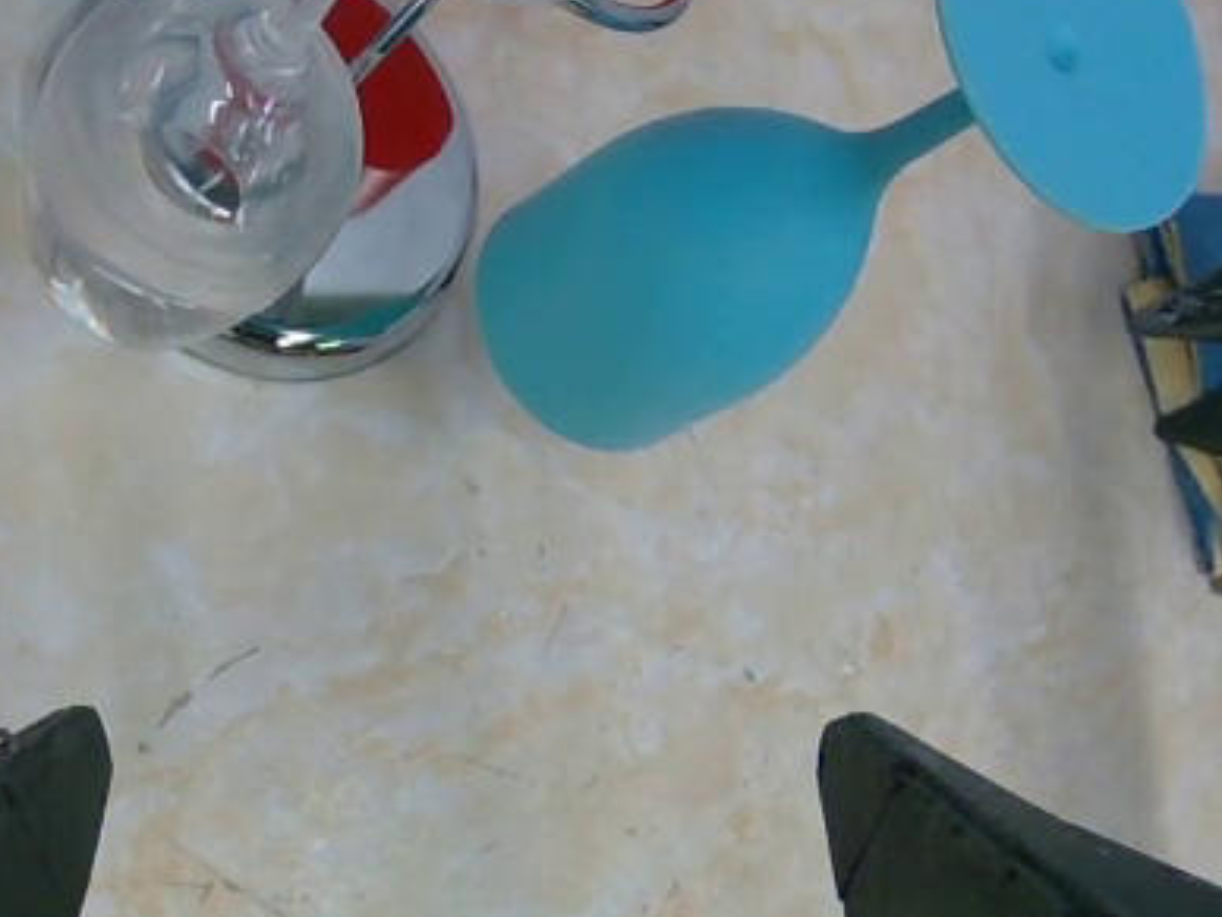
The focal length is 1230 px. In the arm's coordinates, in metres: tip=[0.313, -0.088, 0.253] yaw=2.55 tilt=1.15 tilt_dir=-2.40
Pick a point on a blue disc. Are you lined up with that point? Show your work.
Blue disc: pixel (1059, 4)
Spot straight below the gripper: (87, 812)
Error right in the picture ≈ 0.118 m
Error up in the picture ≈ 0.140 m
Picture right, in the arm's axes = (cos(yaw), sin(yaw)) = (cos(2.55), sin(2.55)) = (-0.830, 0.558)
Picture up, in the arm's axes = (-sin(yaw), cos(yaw)) = (-0.558, -0.830)
Move = error right * picture right + error up * picture up = 0.118 * (-0.830, 0.558) + 0.140 * (-0.558, -0.830) = (-0.176, -0.050) m
New position = tip + move = (0.313, -0.088) + (-0.176, -0.050) = (0.137, -0.138) m
Length of the move = sqrt((-0.176)^2 + (-0.050)^2) = 0.183 m
Lined up (within 0.02 m)? 0.183 >= 0.02, so no
